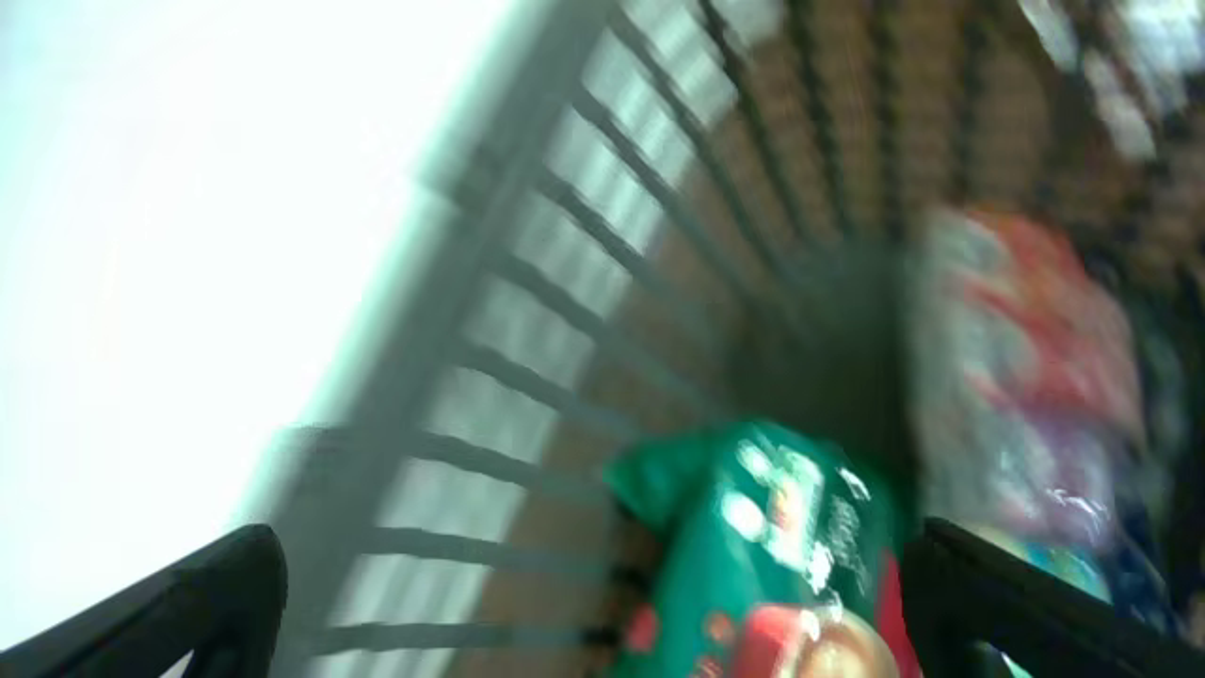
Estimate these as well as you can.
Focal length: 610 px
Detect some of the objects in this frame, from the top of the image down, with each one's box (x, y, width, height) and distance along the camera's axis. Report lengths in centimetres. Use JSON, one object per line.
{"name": "red and white snack bag", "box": [917, 211, 226, 228], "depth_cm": 28.5}
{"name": "green snack bag", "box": [606, 422, 288, 256], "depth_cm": 26.4}

